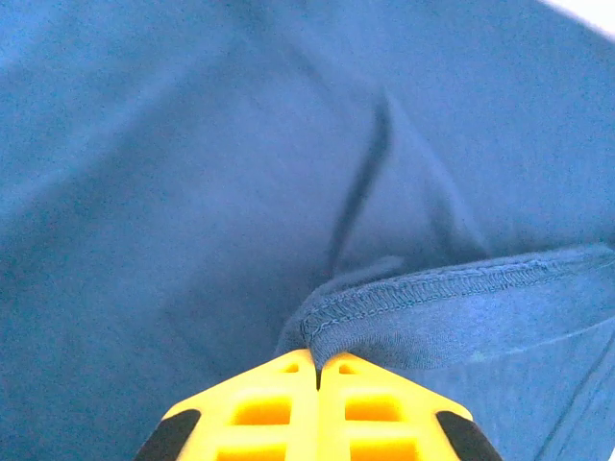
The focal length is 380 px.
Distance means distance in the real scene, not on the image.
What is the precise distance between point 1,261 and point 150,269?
0.066 meters

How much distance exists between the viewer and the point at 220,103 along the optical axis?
7.34 inches

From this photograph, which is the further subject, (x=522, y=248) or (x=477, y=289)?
(x=522, y=248)

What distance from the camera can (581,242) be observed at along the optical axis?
0.582 feet

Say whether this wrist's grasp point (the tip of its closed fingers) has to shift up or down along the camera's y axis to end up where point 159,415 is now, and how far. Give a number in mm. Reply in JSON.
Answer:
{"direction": "down", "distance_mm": 45}

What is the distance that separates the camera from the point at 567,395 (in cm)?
15.7

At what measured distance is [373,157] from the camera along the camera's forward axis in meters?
0.183

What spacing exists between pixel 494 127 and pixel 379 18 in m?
0.082

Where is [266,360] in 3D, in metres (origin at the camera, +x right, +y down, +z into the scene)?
(-0.020, 0.057, 0.166)

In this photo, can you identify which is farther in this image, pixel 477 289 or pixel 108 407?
pixel 108 407

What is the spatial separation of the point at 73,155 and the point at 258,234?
9.8cm

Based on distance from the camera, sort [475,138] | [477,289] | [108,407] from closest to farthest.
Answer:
[477,289], [108,407], [475,138]

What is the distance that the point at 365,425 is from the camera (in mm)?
61

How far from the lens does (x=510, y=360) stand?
15.5 cm

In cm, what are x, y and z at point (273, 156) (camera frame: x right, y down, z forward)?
(-1.9, -3.6, 18.3)

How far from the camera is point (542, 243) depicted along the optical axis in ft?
0.582

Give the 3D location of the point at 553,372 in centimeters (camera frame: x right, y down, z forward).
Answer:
(10.2, 5.9, 15.7)

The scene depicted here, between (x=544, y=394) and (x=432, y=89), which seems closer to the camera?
(x=544, y=394)

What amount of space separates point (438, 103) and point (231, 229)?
0.395ft

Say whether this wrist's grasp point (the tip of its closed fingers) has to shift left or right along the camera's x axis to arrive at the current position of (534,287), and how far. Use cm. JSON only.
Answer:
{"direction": "right", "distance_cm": 8.7}

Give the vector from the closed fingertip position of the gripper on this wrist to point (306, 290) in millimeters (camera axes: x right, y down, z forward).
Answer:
(-4, -8, 79)

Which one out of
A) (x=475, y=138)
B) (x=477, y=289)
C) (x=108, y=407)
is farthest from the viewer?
(x=475, y=138)

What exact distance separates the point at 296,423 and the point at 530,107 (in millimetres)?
196

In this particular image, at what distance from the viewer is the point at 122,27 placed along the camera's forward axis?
193 millimetres

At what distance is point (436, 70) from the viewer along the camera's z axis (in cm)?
19.2

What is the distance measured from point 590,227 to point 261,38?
0.187m

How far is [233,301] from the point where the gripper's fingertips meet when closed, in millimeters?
86
